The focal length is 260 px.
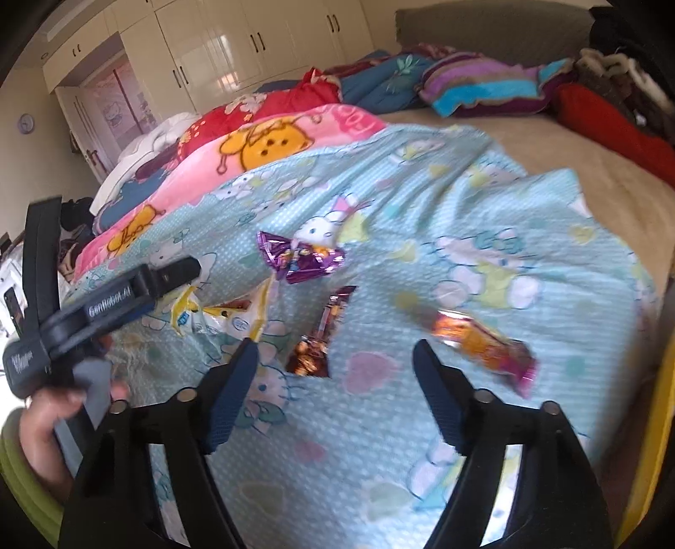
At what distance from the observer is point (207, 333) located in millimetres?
224

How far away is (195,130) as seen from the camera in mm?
643

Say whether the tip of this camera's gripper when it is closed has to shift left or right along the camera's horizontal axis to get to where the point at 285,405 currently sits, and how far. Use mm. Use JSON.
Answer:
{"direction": "left", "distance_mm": 36}

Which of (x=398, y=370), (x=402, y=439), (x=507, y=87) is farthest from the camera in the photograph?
(x=507, y=87)

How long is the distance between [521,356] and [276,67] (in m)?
2.857

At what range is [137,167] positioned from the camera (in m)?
0.865

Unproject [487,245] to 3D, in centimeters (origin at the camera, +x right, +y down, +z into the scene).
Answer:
(14.5, -3.0, 21.7)

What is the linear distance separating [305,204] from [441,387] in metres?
0.276

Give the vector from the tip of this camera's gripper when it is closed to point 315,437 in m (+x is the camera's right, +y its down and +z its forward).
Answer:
(-0.014, 0.065, 0.012)

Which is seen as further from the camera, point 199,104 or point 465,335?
point 199,104

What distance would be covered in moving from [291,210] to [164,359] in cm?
23.1

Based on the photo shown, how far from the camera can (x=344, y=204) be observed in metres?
0.299

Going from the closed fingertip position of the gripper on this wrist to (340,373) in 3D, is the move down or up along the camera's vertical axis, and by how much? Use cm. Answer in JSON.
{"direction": "down", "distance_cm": 3.0}

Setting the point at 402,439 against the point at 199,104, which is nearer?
the point at 402,439

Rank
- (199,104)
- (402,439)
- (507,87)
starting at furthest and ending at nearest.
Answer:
(199,104) → (507,87) → (402,439)

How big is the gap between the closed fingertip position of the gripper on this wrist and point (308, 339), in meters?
0.060

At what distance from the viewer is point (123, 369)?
0.226m

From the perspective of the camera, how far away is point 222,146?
46.3cm

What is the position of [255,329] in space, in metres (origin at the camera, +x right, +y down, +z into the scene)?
(-0.064, 0.041, 0.196)

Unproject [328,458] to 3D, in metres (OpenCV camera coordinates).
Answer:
(-0.004, 0.110, 0.130)

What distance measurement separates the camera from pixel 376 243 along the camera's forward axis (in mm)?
253

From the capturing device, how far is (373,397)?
0.152 meters

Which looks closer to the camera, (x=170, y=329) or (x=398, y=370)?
(x=398, y=370)

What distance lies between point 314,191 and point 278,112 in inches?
18.48

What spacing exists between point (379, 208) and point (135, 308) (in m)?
0.254

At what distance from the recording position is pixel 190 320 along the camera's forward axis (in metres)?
0.208

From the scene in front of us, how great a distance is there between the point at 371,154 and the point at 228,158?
0.302 m
